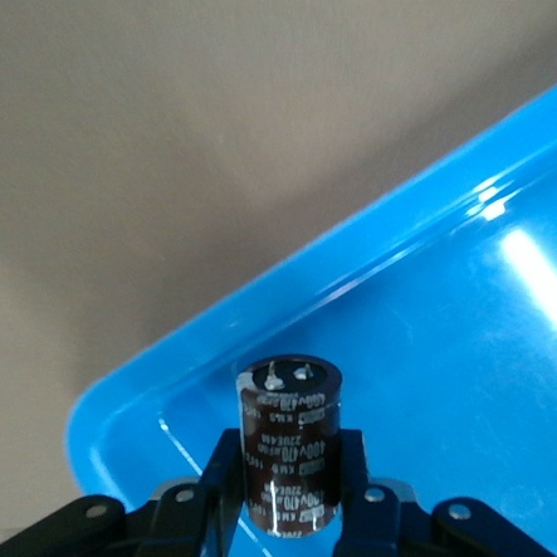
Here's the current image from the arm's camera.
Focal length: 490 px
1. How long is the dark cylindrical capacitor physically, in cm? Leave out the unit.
5.2
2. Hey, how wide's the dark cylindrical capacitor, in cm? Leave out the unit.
2.8
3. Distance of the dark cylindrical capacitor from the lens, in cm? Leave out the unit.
13.1
